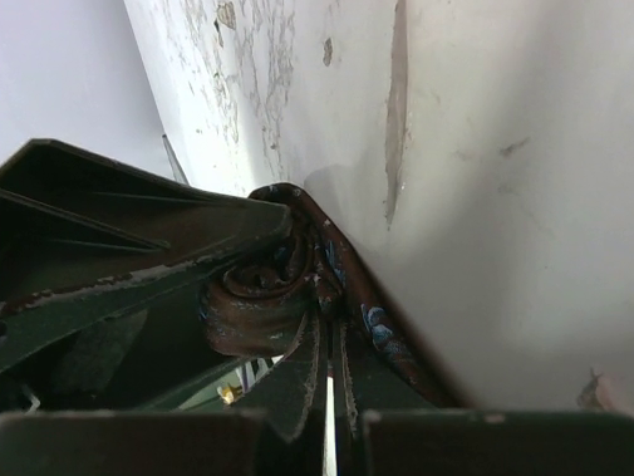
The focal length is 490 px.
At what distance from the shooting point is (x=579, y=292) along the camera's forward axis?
2.39 inches

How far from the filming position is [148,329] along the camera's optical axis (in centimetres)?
17.3

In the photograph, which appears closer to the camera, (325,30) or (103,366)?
(325,30)

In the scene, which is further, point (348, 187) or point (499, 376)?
point (348, 187)

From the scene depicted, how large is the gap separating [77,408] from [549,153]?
0.510ft

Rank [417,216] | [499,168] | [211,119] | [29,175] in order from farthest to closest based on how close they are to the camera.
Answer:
[211,119] > [29,175] > [417,216] > [499,168]

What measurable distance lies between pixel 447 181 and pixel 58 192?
0.123m

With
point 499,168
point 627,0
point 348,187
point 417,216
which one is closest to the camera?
point 627,0

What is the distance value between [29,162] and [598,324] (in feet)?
0.492

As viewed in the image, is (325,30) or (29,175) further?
(29,175)

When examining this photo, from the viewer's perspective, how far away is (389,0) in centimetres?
7.9

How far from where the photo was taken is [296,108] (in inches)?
5.48

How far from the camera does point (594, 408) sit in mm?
65

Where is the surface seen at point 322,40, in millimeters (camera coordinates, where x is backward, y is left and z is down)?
(-109, -1, -43)

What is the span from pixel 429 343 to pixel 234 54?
0.133 m

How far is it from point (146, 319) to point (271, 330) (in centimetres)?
5.7

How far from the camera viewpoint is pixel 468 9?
63mm

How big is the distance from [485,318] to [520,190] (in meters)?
0.027

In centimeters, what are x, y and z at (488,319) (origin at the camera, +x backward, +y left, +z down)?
(-8.2, -2.9, 1.4)

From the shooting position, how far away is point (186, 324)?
0.568ft

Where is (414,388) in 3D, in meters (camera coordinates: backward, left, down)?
(-0.103, -0.021, 0.032)

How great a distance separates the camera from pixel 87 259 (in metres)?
0.133

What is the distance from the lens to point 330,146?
0.125 m
